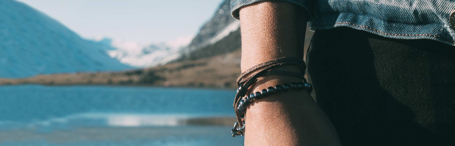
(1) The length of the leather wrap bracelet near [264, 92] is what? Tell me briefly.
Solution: It's about 9.3 cm long.
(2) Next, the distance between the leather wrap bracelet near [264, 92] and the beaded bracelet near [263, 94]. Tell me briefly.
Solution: I get 0.3 cm.
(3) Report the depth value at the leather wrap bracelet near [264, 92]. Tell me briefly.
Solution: 49.1 cm.
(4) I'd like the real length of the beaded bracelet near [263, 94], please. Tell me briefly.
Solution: I'd put the beaded bracelet near [263, 94] at 8.3 cm.
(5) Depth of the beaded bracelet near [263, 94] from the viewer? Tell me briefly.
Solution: 49.2 cm, roughly.
